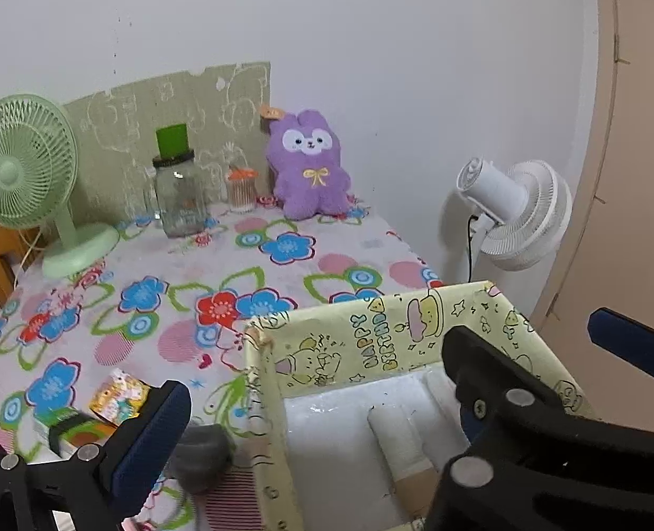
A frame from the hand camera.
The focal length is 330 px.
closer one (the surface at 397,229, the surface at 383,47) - the surface at 383,47
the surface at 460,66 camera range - 63 cm
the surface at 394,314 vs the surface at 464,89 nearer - the surface at 394,314
